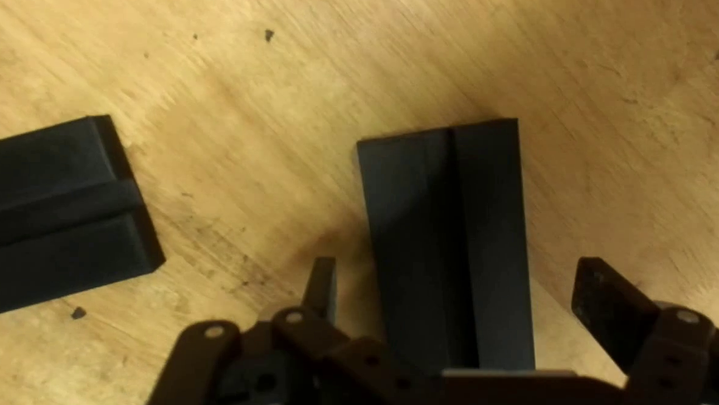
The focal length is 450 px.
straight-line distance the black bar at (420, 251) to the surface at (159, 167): 111 mm
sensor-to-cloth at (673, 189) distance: not in view
